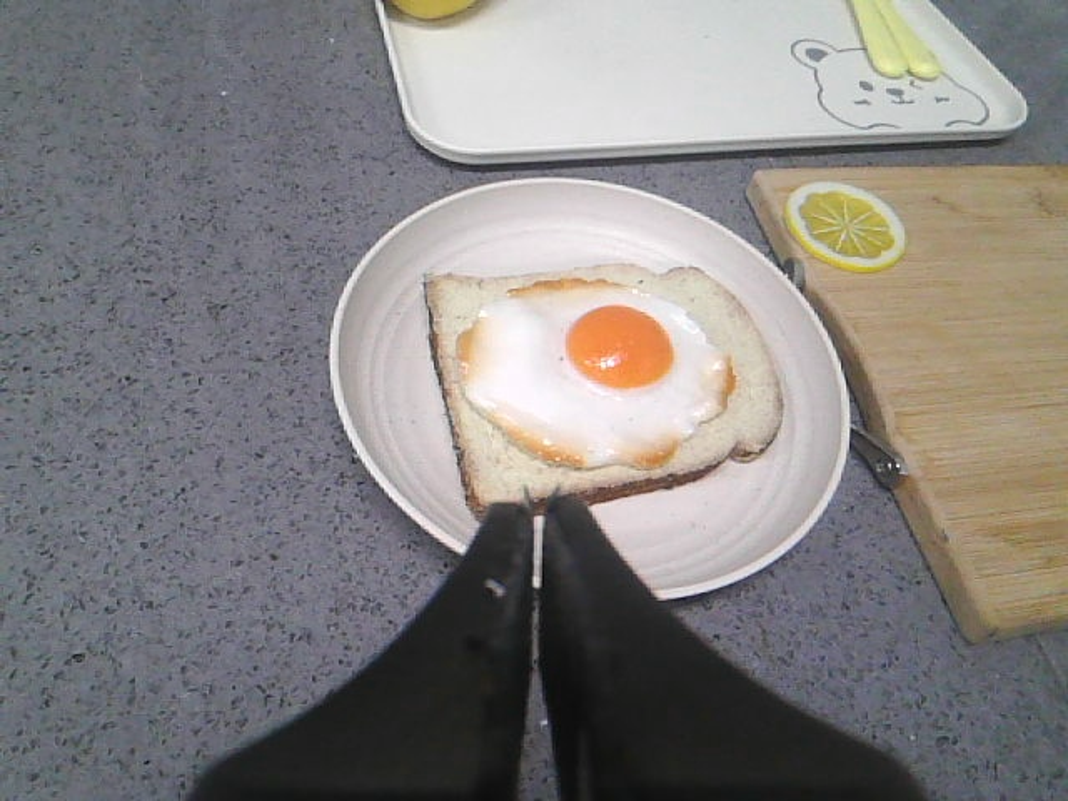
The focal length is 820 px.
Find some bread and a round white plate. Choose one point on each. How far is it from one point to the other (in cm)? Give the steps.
Bread: pixel (498, 471), depth ≈ 28.5 cm
Round white plate: pixel (695, 538), depth ≈ 29.4 cm
Gap in the image plane ≈ 7.5 cm
Depth gap = 29.4 − 28.5 = 0.9 cm
Straight-line distance = √(gap in the image plane² + depth gap²) = √(7.5² + 0.9²) = 7.6 cm
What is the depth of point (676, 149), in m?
0.435
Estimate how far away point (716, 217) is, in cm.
41.5
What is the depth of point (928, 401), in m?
0.337
